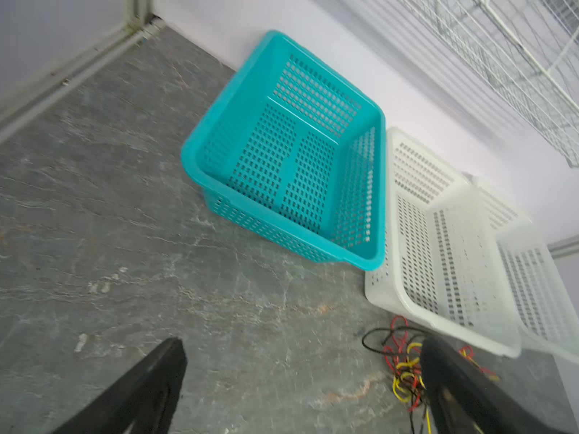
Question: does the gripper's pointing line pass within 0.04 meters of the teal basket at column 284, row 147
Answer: Yes

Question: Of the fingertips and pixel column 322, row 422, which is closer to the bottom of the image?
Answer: Pixel column 322, row 422

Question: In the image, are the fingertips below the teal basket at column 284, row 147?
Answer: Yes

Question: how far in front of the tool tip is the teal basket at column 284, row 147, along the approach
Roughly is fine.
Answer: 41 centimeters

